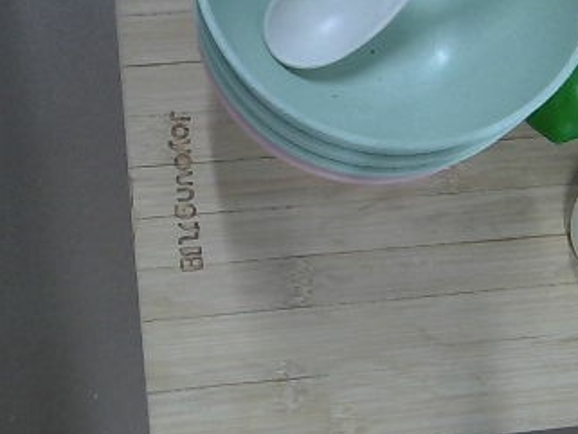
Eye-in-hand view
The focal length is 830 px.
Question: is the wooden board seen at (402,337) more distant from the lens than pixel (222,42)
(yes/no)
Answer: Yes.

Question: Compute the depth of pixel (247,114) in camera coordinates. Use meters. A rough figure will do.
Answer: 0.29 m or so.

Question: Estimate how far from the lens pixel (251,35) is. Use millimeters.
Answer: Roughly 305 mm from the viewpoint.

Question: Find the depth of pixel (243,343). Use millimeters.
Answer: 361 mm from the camera.

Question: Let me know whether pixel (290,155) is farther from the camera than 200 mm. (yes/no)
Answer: Yes.

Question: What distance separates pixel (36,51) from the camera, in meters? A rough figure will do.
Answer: 0.37 m or so.

